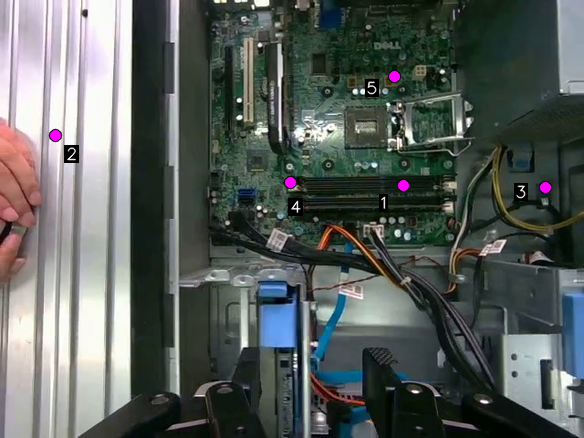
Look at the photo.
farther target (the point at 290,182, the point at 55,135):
the point at 55,135
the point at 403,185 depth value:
36 centimeters
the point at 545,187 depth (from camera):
36 centimeters
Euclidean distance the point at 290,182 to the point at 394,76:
15 centimeters
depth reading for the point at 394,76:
37 centimeters
